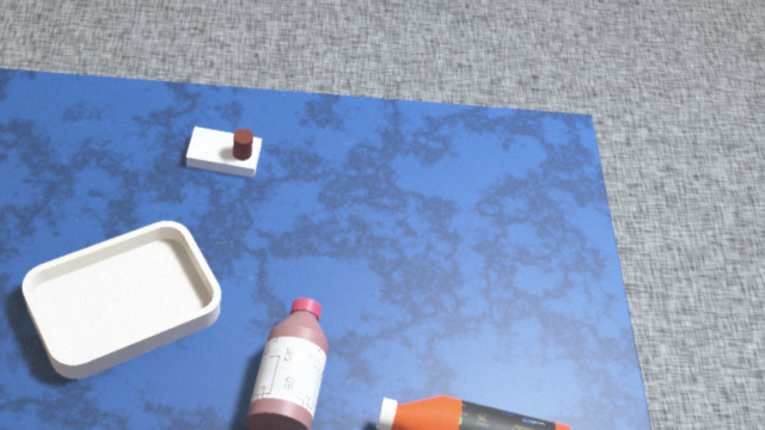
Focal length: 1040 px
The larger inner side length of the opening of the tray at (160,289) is 16.2 cm.
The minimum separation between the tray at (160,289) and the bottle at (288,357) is 6.1 cm.
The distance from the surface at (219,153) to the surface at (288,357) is 29.1 cm.
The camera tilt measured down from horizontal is 53 degrees.
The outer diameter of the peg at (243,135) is 2.2 cm.
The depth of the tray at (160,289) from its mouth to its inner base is 2.3 cm.
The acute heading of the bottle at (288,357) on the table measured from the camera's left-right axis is 81 degrees.
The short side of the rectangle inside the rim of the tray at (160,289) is 10.8 cm.
